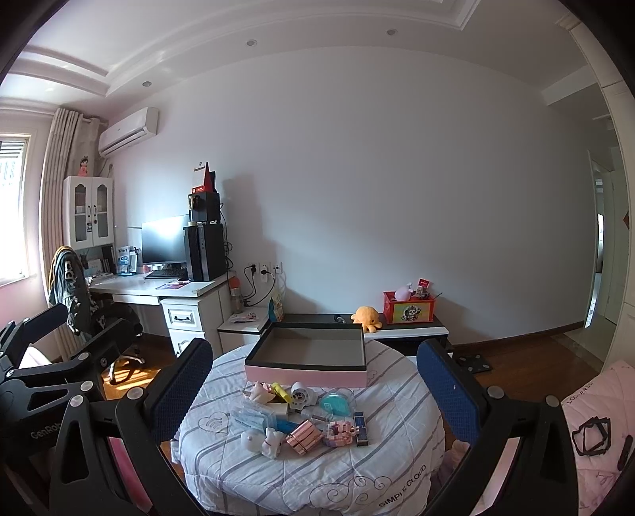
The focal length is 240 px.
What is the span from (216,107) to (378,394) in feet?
7.232

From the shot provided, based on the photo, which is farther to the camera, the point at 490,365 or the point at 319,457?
the point at 490,365

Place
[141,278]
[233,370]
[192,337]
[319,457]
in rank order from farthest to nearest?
[141,278]
[192,337]
[233,370]
[319,457]

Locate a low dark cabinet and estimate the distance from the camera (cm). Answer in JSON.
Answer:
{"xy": [397, 329], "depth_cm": 145.2}

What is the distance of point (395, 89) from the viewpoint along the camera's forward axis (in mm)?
1431

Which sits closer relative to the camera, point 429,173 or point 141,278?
point 429,173

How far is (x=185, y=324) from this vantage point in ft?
4.358

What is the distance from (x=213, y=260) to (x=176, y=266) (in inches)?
19.78

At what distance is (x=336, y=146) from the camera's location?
62.02 inches

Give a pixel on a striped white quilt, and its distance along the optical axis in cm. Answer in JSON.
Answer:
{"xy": [222, 468], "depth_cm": 28.2}

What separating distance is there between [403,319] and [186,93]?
2.638 m

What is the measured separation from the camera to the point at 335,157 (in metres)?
1.590

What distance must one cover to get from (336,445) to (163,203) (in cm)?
216.4

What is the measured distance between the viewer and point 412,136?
149.7 centimetres

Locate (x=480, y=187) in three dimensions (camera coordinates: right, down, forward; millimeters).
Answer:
(1301, -656, 1494)

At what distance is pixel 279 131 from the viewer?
159.3 cm

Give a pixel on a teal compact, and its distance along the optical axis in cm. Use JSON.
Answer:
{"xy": [336, 401], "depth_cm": 41.9}

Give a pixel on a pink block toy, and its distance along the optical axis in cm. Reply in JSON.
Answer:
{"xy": [339, 432], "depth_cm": 34.8}

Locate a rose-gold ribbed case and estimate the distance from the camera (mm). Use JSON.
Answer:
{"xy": [303, 436], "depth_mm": 325}

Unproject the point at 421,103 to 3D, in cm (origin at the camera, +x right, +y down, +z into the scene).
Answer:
(84.4, -130.9, 142.8)

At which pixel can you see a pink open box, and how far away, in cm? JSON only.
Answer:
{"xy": [305, 375], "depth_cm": 51.1}

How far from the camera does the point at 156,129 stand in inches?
65.33

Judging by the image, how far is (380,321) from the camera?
5.153 ft
